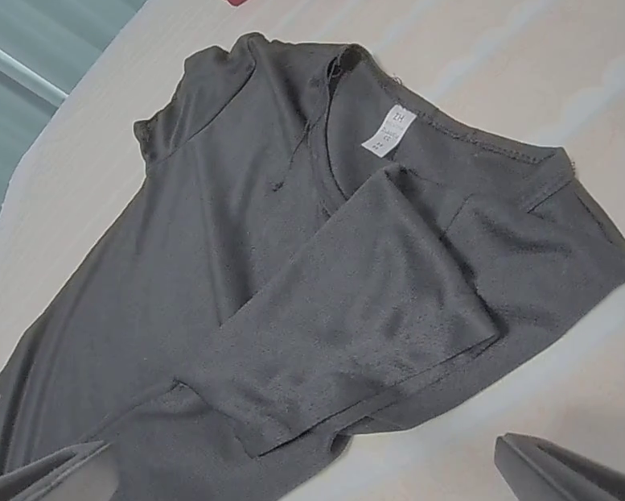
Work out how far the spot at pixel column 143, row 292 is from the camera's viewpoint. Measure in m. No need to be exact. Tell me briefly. Its depth is about 0.33 meters.
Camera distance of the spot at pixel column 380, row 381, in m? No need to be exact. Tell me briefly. The depth is 0.17 meters.
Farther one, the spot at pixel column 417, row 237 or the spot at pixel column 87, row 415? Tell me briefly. I'd go with the spot at pixel column 87, row 415.
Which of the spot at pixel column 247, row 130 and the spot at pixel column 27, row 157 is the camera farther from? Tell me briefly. I think the spot at pixel column 27, row 157.
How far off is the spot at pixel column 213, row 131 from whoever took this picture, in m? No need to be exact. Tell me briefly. Somewhere near 0.36 meters.
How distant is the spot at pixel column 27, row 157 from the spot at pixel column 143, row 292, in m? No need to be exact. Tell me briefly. Best guess: 1.33 meters.
